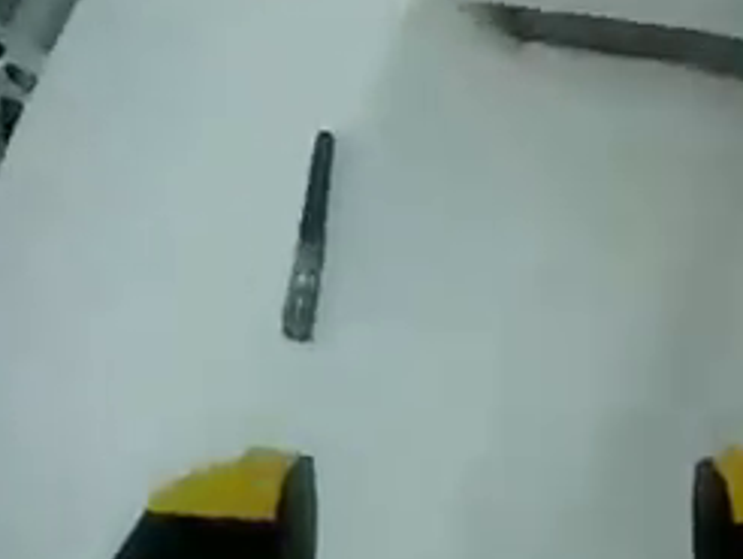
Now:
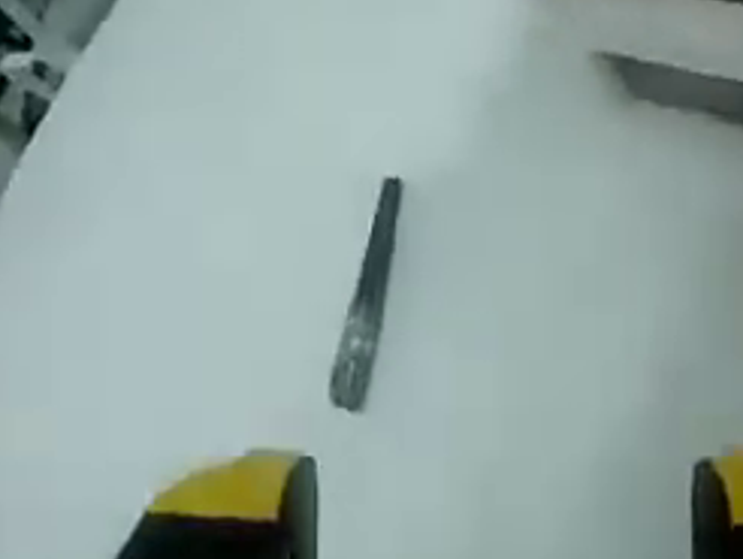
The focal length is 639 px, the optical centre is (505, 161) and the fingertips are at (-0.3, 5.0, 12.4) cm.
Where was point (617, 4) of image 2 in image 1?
out of view
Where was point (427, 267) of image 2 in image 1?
[356, 208]
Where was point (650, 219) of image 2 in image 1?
[538, 147]
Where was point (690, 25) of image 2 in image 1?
out of view
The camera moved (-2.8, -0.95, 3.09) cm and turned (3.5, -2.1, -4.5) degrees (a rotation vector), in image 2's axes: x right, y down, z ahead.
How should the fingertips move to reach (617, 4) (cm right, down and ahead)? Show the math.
Same point in image 1: out of view, so can't triangulate
Depth ~ 17.9 cm
Right of the camera = (x - centre x) * depth / focal length = (617 - 505) * 17.9 / 639 = 3.1 cm
Down from the camera = (y - centre y) * depth / focal length = (4 - 161) * 17.9 / 639 = -4.4 cm
Offset = (right, down, depth) - fingertips = (3.1, -4.4, 17.9) - (-0.3, 5.0, 12.4) = (3.4, -9.4, 5.5) cm
Would the fingertips close on that exact spot? no
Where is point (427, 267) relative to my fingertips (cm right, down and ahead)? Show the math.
Same point in image 1: (356, 208)
Lens distortion: small
Corrected for the turn = (356, 208) rotated by (-3.5, 2.1, 4.5) degrees = (375, 236)
Shift in x = 375 - 427 = -52 px
Pixels from centre = 375 - 505 = -130 px
Depth = (focal length * move right - pixels from centre * move ahead) / shift = (639 * (-2.8) - (-130) * 3.09) / (-52) = (-1789.2 - (-401.7)) / (-52) = -1387.5 / (-52) = 26.7 cm
Right of the camera = (x - centre x) * depth / focal length = (427 - 505) * 26.7 / 639 = -3.3 cm
Down from the camera = (y - centre y) * depth / focal length = (267 - 161) * 26.7 / 639 = 4.4 cm
Offset = (right, down, depth) - fingertips = (-3.3, 4.4, 26.7) - (-0.3, 5.0, 12.4) = (-3.0, -0.6, 14.3) cm
Would the fingertips close on that exact spot? no
